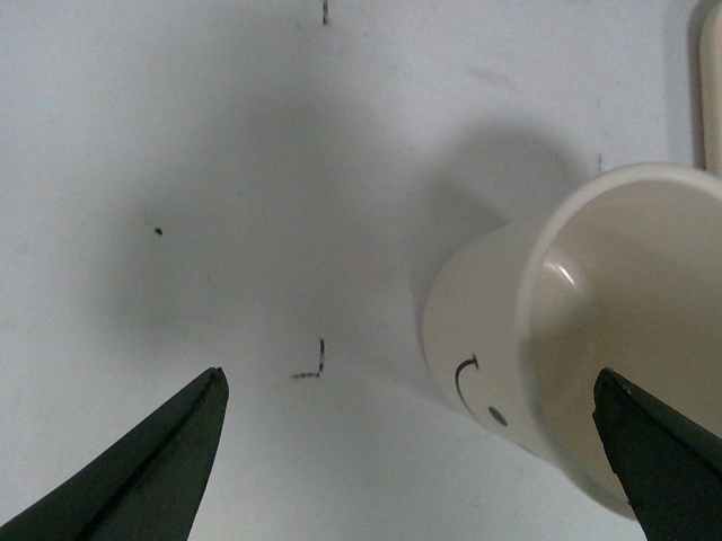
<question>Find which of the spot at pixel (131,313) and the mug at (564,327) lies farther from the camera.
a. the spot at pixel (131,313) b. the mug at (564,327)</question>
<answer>b.</answer>
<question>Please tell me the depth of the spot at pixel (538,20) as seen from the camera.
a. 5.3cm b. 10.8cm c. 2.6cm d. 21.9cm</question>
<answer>d.</answer>
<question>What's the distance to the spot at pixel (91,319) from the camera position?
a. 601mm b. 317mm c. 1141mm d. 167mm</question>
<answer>d.</answer>
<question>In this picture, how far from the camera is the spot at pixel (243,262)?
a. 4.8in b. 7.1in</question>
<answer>b.</answer>
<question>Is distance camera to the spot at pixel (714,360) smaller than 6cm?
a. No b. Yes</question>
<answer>a.</answer>
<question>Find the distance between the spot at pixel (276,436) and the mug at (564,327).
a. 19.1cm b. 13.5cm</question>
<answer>b.</answer>
